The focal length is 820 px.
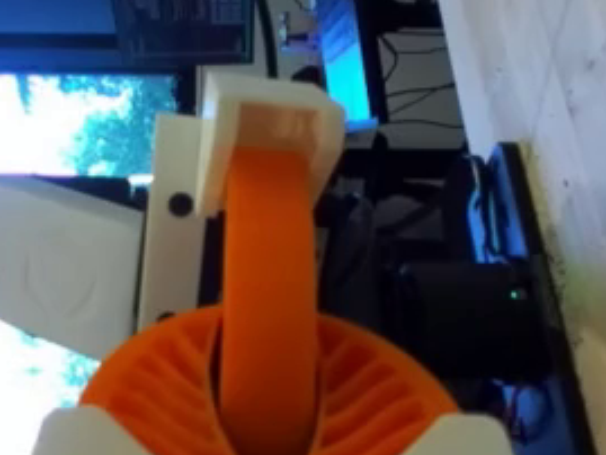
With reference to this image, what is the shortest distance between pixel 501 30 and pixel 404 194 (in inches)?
65.48

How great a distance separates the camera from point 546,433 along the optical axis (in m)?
0.410

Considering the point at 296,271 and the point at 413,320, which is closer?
the point at 296,271

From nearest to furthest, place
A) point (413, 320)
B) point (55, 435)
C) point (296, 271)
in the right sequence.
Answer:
point (55, 435) < point (296, 271) < point (413, 320)

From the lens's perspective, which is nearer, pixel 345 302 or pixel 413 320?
pixel 345 302

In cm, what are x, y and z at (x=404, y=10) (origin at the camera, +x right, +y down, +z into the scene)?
(13.5, -29.3, 114.6)

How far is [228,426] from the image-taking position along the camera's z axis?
0.132 metres

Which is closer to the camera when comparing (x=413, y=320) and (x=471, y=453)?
(x=471, y=453)

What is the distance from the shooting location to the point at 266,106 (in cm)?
17.2

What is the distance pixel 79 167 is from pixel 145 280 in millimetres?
3043

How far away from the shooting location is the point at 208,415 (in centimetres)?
12.9

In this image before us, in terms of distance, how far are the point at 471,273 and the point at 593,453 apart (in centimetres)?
10.9

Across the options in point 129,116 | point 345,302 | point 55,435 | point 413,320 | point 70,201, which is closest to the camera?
point 55,435

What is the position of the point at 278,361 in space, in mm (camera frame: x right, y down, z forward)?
(-4, 22, 135)

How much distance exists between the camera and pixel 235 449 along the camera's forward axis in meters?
0.131

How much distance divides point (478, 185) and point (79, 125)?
2.998 metres

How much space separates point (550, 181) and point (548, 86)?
4.9cm

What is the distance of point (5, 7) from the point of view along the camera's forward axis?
3.577m

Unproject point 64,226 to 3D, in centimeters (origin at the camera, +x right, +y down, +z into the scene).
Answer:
(-8.8, 0.0, 29.8)

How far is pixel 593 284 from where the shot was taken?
0.388 meters

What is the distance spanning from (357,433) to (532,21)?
1.267 ft

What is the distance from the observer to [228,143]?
172 millimetres

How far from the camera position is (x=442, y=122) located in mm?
2883
